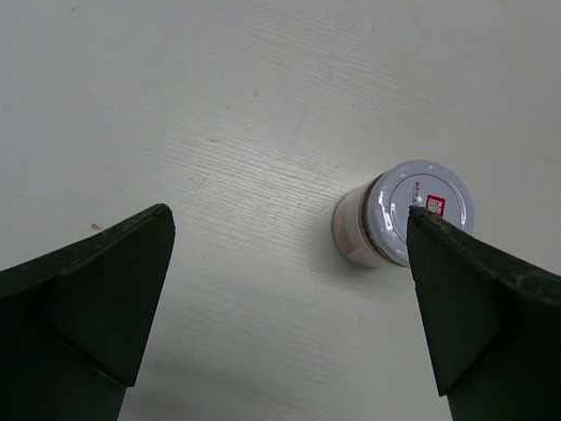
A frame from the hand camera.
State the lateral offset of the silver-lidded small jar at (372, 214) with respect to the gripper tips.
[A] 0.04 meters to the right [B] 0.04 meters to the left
[A]
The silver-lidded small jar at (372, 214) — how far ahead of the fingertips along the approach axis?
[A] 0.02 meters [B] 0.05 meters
[B]
